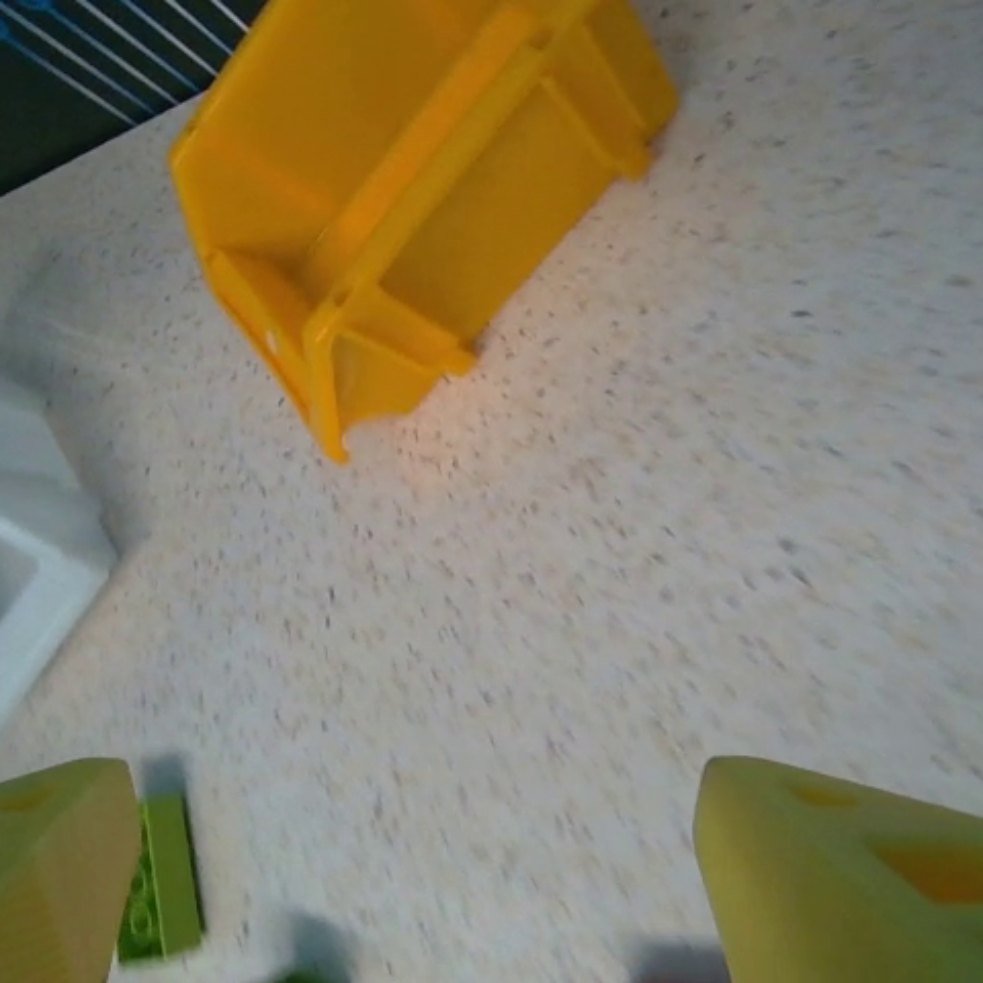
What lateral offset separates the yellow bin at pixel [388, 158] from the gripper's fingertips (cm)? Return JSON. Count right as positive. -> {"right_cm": -0.9}
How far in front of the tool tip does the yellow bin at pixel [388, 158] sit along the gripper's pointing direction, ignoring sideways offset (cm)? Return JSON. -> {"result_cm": 29.9}
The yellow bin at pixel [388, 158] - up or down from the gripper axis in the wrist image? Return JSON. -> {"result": "up"}
